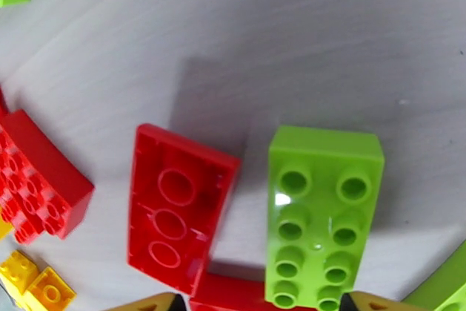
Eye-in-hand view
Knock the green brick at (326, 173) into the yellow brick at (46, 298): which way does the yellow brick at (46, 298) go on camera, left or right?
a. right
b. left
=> b.
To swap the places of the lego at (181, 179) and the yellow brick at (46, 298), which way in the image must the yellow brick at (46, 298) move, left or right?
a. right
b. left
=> a.
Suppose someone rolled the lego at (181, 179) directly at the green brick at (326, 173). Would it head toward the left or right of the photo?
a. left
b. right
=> b.
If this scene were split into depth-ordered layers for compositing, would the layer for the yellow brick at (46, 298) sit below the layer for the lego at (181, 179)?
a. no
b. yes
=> b.
